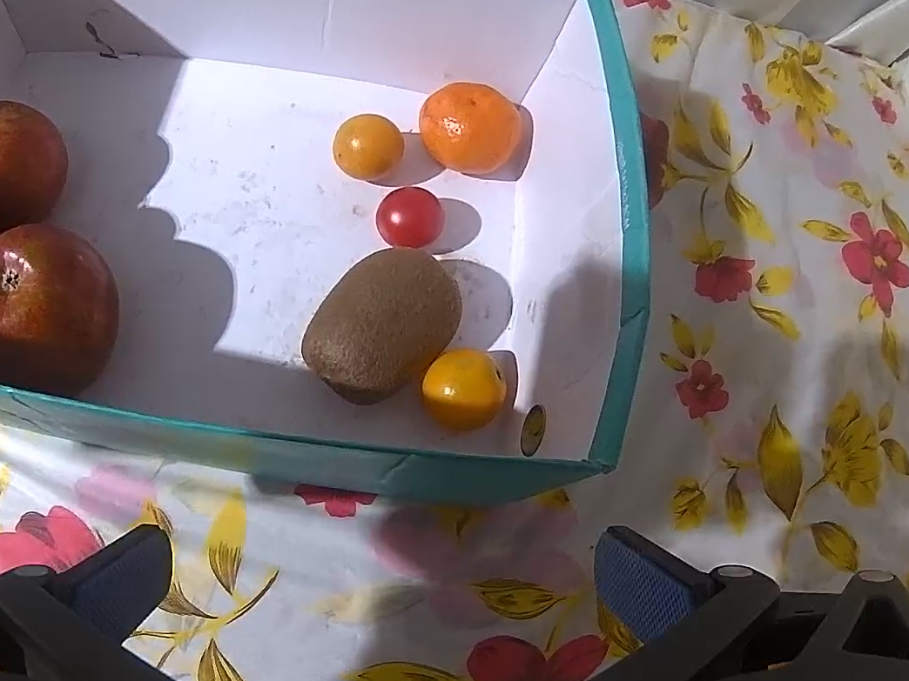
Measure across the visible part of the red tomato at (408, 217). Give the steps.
Physical size ≈ 3.0 cm
Edge pixels: (375, 217), (444, 217)
Apparent size = 444 - 375 = 69 px
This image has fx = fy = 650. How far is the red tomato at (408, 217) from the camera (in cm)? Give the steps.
Distance = focal length · physical size / apparent size = 650 · 3.0 / 69 = 28.3 cm
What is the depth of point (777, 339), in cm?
30.4
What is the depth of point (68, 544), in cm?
23.9
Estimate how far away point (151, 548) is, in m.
0.114
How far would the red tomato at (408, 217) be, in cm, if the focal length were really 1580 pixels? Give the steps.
Distance = focal length · physical size / apparent size = 1580 · 3.0 / 69 = 68.7 cm
